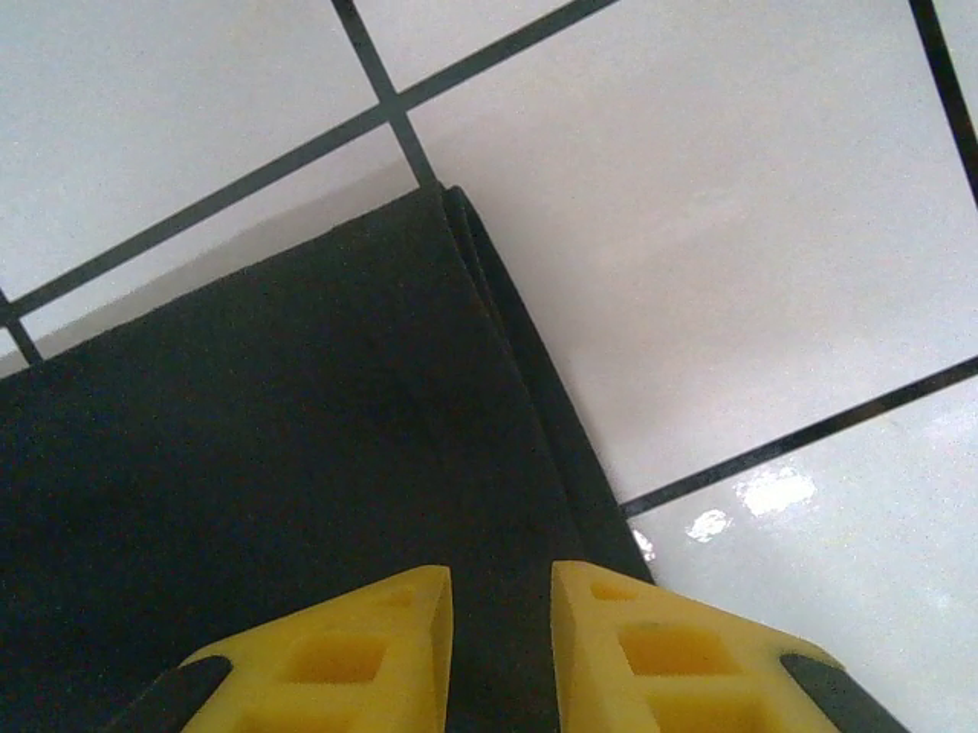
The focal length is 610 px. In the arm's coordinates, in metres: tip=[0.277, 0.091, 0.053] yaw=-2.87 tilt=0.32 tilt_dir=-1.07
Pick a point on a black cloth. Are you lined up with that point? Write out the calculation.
Black cloth: at (344, 416)
Where the gripper would land: (514, 497)
Error right in the picture ≈ -0.038 m
Error up in the picture ≈ 0.019 m
Picture right, in the arm's axes = (cos(yaw), sin(yaw)) = (cos(-2.87), sin(-2.87)) = (-0.963, -0.268)
Picture up, in the arm's axes = (-sin(yaw), cos(yaw)) = (0.268, -0.963)
Move = error right * picture right + error up * picture up = -0.038 * (-0.963, -0.268) + 0.019 * (0.268, -0.963) = (0.042, -0.008) m
Target = tip + move = (0.277, 0.091) + (0.042, -0.008) = (0.319, 0.083) m
Length of the move = sqrt(0.042^2 + (-0.008)^2) = 0.043 m
Lined up (within 0.02 m)? 0.043 >= 0.02, so no
